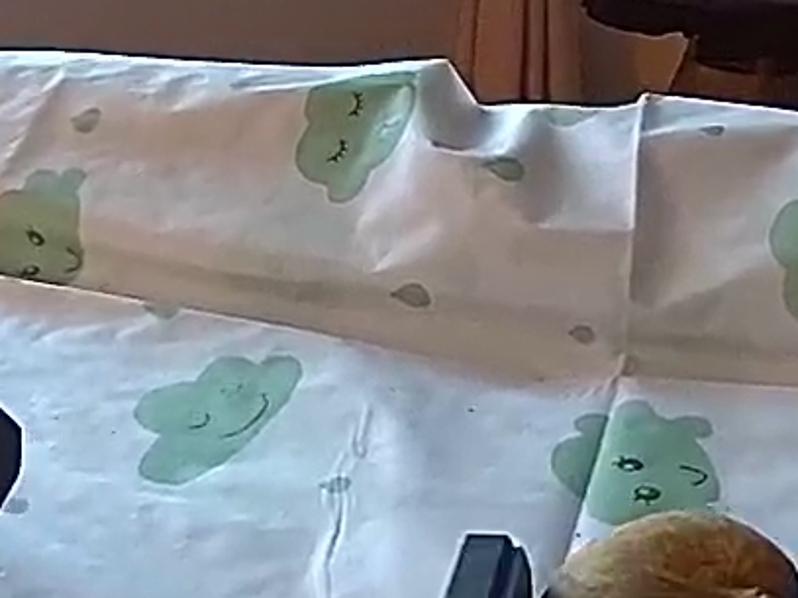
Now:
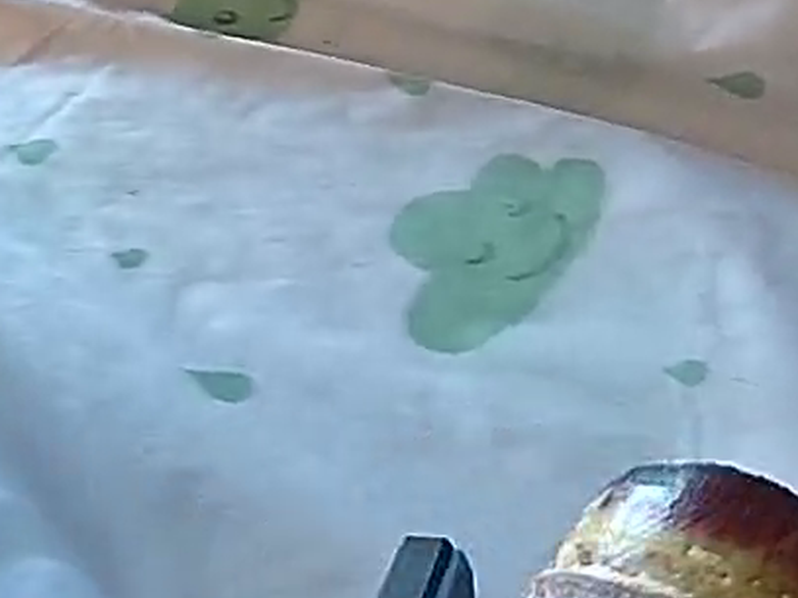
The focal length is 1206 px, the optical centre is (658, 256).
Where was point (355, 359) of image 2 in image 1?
[100, 488]
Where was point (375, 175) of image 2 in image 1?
[129, 374]
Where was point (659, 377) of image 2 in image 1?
[315, 490]
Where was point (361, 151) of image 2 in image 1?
[121, 358]
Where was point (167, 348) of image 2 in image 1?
out of view
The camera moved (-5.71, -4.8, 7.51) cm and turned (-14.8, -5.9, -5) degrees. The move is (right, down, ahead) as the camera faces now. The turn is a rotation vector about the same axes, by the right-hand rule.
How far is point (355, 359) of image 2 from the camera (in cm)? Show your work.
Same point in image 1: (100, 488)
Lens distortion: too large to triangulate
Depth by eye: about 23.0 cm
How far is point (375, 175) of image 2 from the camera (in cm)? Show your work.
Same point in image 1: (129, 374)
Lens distortion: too large to triangulate
Depth by eye: about 27.9 cm
